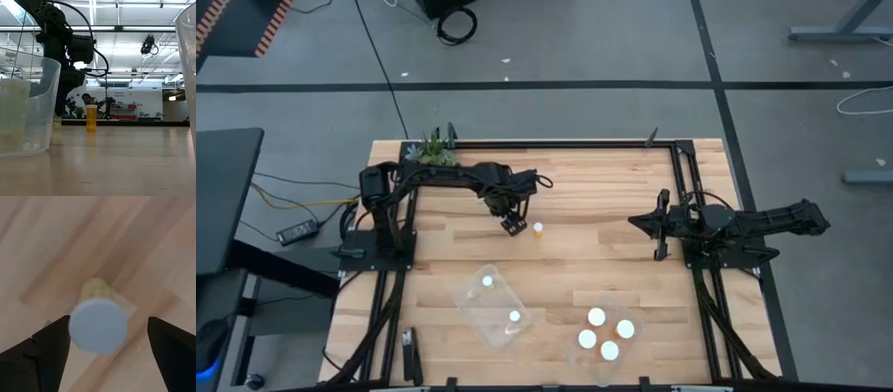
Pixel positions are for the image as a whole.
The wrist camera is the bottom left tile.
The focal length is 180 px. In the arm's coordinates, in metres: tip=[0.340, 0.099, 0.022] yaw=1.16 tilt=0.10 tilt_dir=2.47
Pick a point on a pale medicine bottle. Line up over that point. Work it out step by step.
Pale medicine bottle: pixel (98, 325)
Spot straight below the gripper: (113, 326)
Gap right in the picture ≈ -0.010 m
Gap up in the picture ≈ 0.013 m
Picture right, in the arm's axes = (cos(yaw), sin(yaw)) = (cos(1.16), sin(1.16)) = (0.399, 0.917)
Picture up, in the arm's axes = (-sin(yaw), cos(yaw)) = (-0.917, 0.399)
Move = gap right * picture right + gap up * picture up = -0.010 * (0.399, 0.917) + 0.013 * (-0.917, 0.399) = (-0.016, -0.004) m
New position = tip + move = (0.340, 0.099) + (-0.016, -0.004) = (0.324, 0.095) m
Length of the move = sqrt((-0.016)^2 + (-0.004)^2) = 0.016 m
Lined up before the move (within 0.02 m)? 0.016 < 0.02, so yes
